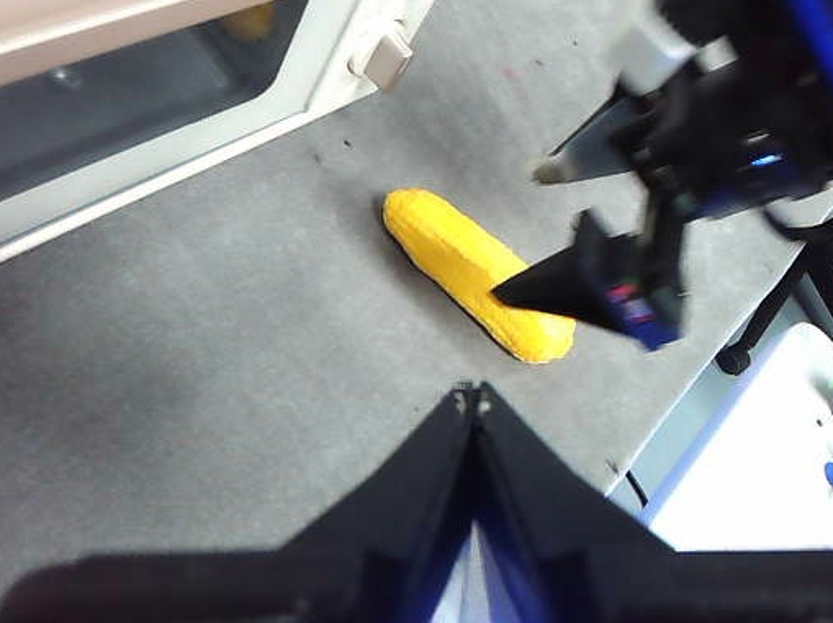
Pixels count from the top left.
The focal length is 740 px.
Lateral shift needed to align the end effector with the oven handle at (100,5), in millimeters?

That's 93 mm to the left.

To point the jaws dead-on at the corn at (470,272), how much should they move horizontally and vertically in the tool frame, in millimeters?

The gripper should go 2 mm to the left and 80 mm down.

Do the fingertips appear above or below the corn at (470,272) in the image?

The fingertips appear below the corn at (470,272) in the image.

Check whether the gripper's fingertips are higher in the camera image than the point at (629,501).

Yes.

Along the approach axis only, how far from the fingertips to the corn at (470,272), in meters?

I'd say 0.277 m.

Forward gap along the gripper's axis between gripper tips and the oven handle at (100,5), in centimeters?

The oven handle at (100,5): 9.0 cm.

